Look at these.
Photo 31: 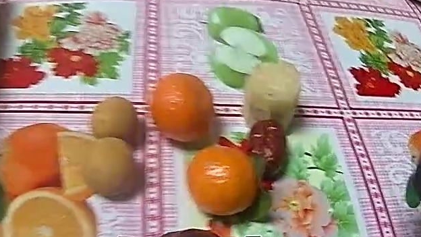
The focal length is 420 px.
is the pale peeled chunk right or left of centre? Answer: right
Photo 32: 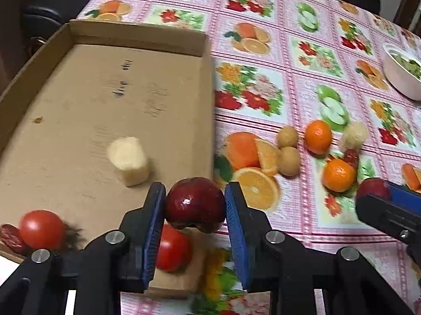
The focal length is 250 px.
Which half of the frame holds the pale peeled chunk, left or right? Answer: left
